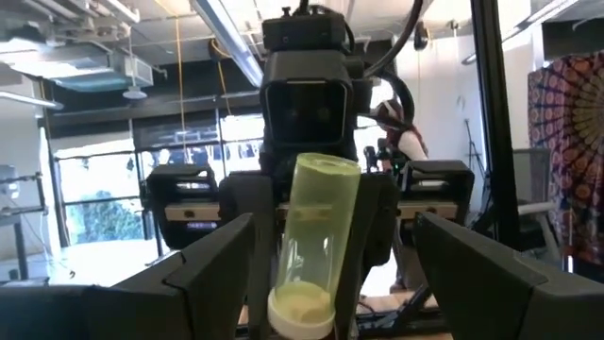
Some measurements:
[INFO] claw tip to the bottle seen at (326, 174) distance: 0.021m
